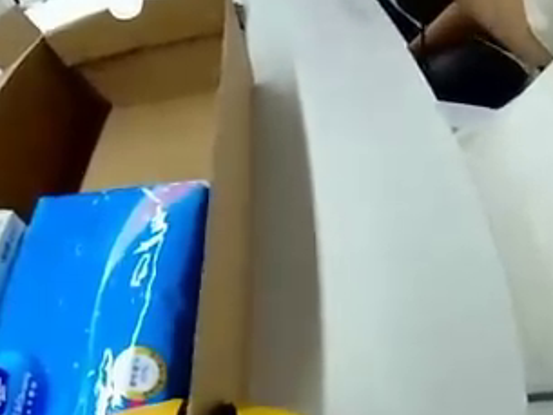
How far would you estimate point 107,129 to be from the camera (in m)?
0.287

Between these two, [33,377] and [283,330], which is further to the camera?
[283,330]

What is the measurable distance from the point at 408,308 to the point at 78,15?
624mm

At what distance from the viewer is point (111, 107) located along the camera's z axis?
301 millimetres

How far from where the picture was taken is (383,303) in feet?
0.615

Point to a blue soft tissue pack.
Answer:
[89, 323]

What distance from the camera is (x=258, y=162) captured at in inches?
9.97

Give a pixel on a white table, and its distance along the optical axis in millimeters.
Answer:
[370,250], 206 millimeters

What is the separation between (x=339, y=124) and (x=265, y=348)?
0.165 m

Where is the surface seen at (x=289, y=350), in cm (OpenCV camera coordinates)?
(0.8, 6.9, 17.7)

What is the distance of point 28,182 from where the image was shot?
211mm

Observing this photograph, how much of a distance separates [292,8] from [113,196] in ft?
1.091

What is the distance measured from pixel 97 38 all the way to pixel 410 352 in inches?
11.47

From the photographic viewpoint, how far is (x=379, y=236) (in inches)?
8.32

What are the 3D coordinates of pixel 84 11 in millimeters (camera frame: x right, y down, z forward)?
(-298, -335, 516)

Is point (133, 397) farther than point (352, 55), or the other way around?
point (352, 55)

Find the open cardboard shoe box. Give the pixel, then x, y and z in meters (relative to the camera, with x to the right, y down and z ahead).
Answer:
(135, 87), at (-0.112, -0.101, 0.289)

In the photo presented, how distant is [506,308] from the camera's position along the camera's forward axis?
177 millimetres

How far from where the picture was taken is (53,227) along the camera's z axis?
0.525ft

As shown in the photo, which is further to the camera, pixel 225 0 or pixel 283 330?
pixel 225 0
